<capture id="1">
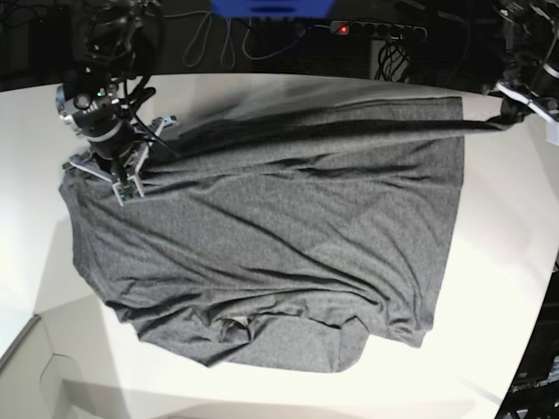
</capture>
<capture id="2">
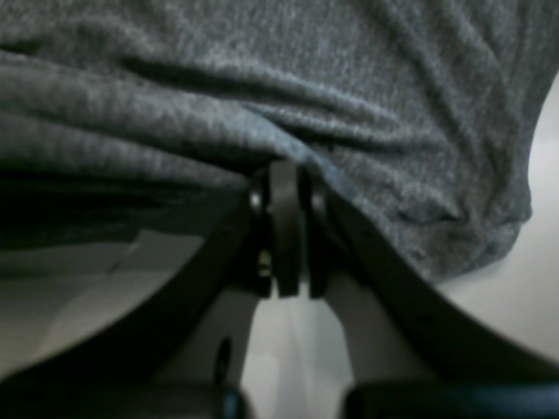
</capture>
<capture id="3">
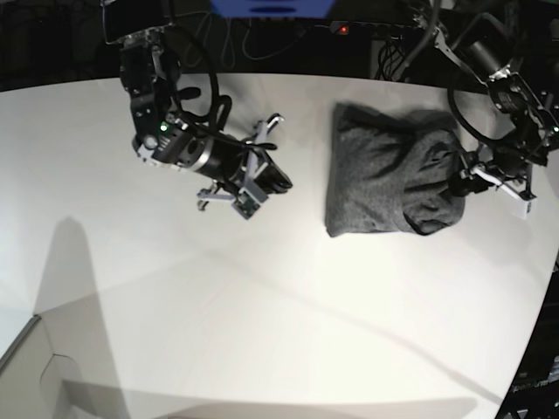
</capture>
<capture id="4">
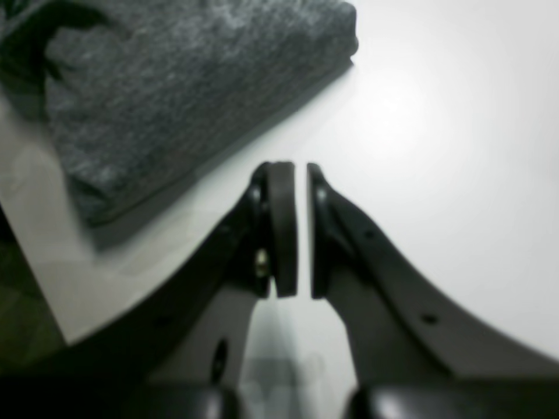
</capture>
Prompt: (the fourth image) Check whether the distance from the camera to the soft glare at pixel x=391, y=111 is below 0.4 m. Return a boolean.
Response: True

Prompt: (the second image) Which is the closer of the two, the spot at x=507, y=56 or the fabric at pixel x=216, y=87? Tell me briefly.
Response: Closer: the fabric at pixel x=216, y=87

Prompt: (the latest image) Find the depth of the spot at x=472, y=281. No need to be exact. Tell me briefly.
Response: 0.16 m or so.

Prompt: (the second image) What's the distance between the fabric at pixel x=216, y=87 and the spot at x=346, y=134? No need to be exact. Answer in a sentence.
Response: It's about 0.07 m.

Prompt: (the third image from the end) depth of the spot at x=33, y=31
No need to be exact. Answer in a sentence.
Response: I'd say 0.14 m.

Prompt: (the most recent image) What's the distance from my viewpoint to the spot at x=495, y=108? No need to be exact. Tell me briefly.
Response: 0.18 m from the camera.

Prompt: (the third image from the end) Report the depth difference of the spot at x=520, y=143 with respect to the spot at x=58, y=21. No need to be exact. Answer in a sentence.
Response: I'd say 0.05 m.

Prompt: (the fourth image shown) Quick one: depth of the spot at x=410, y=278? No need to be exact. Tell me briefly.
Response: Looks like 0.07 m.

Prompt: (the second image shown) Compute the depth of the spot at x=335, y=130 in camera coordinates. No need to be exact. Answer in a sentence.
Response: That's 0.17 m.

